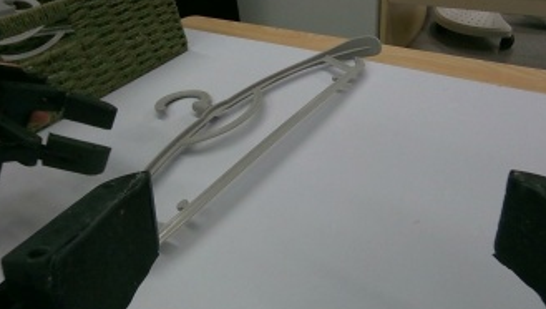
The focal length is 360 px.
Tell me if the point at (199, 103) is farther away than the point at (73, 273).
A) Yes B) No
A
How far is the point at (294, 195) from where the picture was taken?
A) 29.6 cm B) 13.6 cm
A
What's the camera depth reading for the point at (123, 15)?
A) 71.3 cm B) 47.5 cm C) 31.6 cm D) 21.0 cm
B
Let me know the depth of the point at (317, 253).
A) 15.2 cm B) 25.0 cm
B
